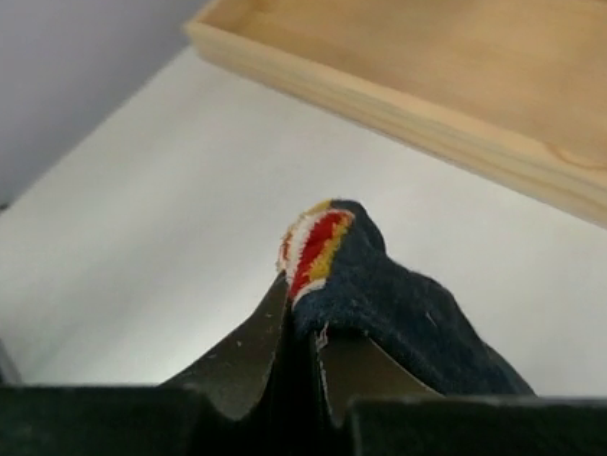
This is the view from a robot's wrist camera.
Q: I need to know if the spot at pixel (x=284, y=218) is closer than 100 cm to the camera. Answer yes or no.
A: Yes.
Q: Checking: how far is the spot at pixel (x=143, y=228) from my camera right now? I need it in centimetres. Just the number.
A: 56.9
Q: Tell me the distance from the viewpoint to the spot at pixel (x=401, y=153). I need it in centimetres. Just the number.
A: 50.6
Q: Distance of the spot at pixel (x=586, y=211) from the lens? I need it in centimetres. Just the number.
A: 40.3
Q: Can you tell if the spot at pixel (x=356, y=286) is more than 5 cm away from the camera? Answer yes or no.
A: Yes.
